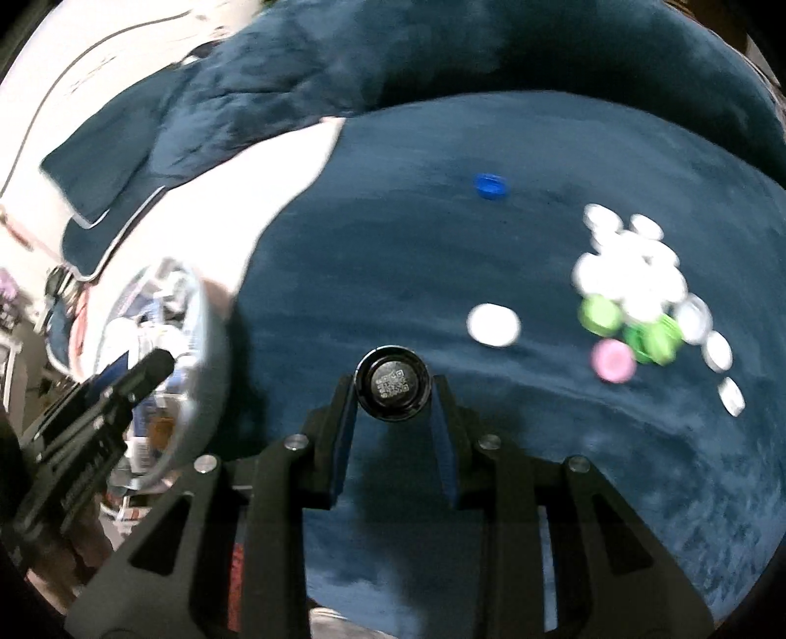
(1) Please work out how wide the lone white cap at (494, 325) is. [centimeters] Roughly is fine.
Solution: 4 centimeters.
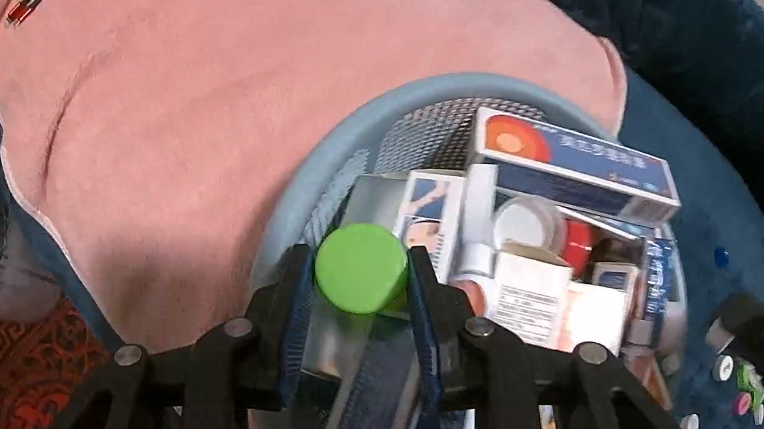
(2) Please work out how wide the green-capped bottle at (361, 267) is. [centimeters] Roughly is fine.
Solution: 3 centimeters.
